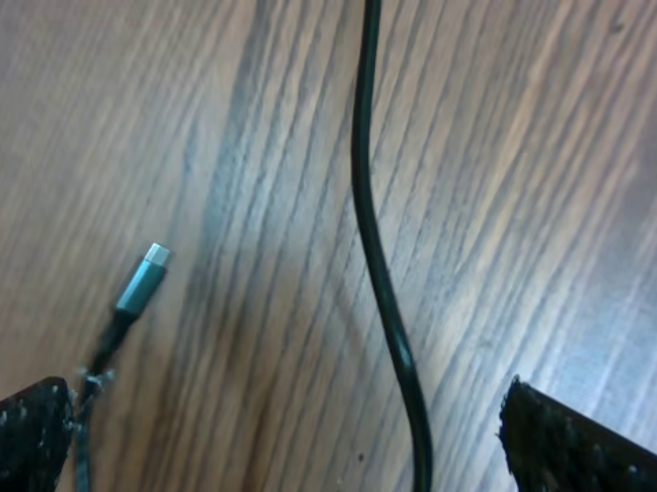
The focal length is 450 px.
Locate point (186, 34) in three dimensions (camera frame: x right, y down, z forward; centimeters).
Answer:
(-5.7, -8.5, 17.5)

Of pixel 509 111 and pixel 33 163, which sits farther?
pixel 509 111

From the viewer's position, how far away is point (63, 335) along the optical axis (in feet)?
0.539

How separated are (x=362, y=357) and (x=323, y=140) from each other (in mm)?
87

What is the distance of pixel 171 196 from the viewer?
0.171 meters

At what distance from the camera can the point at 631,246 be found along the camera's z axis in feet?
0.621

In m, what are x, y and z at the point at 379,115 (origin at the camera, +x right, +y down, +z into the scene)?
(0.020, -0.053, 0.181)

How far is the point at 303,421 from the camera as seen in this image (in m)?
0.173

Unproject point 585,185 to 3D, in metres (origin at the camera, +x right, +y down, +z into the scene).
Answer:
(0.104, -0.025, 0.189)

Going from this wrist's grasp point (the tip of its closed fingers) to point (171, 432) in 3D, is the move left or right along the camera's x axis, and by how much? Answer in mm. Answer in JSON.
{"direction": "left", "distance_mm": 52}

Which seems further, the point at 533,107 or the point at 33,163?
the point at 533,107

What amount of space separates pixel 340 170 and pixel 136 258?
8.8 centimetres

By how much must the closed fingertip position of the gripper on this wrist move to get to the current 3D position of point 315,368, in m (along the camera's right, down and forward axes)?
(0.003, 0.014, 0.079)

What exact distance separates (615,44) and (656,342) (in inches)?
4.86

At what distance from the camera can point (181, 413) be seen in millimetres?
168

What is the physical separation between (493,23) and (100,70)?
16.1 centimetres

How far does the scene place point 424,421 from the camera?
17.7 cm

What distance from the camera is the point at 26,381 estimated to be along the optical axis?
162 mm

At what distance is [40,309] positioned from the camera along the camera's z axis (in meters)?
0.164

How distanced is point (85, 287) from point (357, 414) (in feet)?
0.385

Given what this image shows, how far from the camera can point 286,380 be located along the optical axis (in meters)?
0.173

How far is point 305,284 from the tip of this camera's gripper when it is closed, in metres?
0.082

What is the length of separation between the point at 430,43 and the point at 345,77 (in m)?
0.038

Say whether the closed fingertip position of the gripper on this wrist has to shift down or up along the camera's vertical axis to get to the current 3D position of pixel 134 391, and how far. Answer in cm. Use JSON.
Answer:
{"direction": "down", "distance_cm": 2.3}
